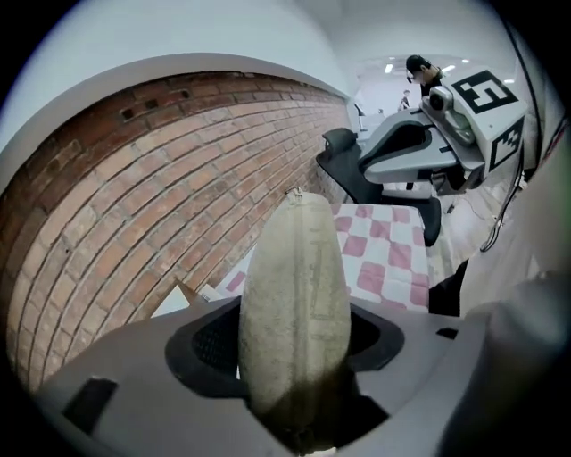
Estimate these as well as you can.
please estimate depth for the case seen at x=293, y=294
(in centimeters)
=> ~6.8 cm
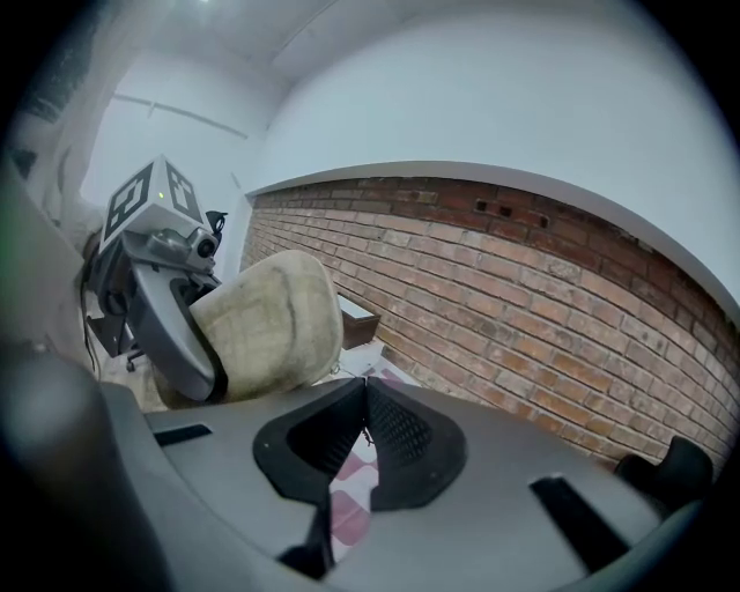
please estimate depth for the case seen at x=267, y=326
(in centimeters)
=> ~7.5 cm
